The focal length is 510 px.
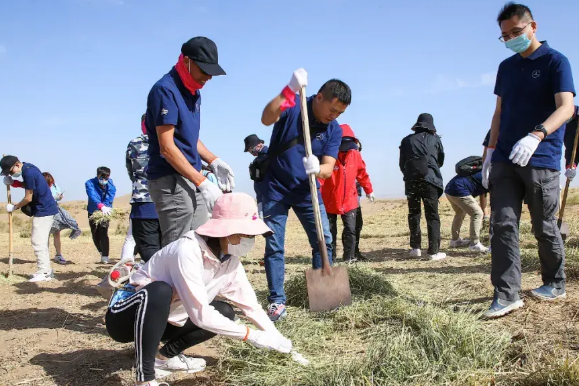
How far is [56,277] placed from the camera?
7.63m

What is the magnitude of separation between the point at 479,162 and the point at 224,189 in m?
4.63

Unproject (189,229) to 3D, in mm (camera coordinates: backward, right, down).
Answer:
(-4056, -780, 284)

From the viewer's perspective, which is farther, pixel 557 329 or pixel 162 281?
pixel 557 329

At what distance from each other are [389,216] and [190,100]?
12.4 m

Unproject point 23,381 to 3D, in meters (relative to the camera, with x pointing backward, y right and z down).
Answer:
(-3.34, -1.69, 1.20)

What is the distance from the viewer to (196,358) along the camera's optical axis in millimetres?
3377

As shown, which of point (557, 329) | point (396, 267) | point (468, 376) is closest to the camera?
point (468, 376)

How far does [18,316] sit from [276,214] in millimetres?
2863

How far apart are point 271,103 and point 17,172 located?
16.4 feet

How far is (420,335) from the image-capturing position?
10.5 feet

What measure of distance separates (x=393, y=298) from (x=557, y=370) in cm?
180

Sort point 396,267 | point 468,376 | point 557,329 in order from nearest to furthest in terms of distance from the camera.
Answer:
point 468,376
point 557,329
point 396,267

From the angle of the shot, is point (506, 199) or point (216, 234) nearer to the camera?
point (216, 234)

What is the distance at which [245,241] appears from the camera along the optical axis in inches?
115

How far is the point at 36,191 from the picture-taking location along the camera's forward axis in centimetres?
731

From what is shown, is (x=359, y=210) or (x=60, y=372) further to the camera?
(x=359, y=210)

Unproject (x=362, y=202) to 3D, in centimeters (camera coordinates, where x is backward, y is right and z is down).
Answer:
(-2825, 405, 52)

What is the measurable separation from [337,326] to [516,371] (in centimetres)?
145

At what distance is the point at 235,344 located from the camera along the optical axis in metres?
3.42

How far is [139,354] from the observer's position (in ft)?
9.01

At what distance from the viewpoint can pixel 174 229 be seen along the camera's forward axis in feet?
13.0

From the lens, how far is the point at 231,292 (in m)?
3.07
